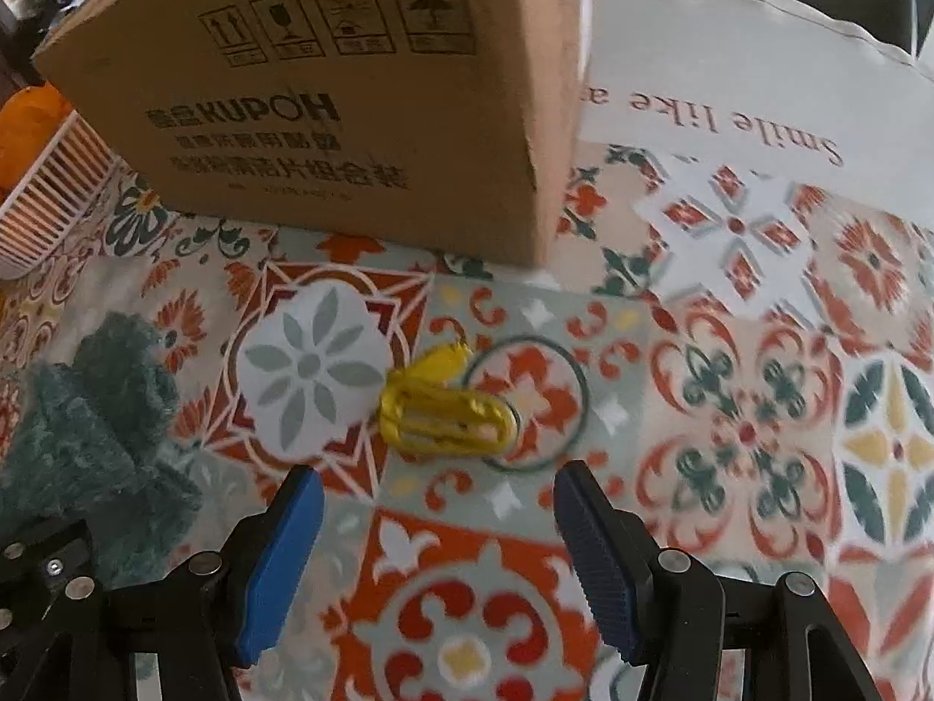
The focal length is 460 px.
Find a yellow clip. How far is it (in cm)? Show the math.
Location: (427, 415)
Edges: (448, 344), (448, 455)
Size in the image = 455 - 344 = 111 px
Physical size ~ 3.8 cm
Depth = focal length * physical size / size in the image = 460 * 3.8 / 111 = 15.7 cm
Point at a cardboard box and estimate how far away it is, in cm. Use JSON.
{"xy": [356, 48], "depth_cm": 10.1}
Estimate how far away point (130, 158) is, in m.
0.197
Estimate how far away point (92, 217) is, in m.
0.295
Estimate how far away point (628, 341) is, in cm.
17.2
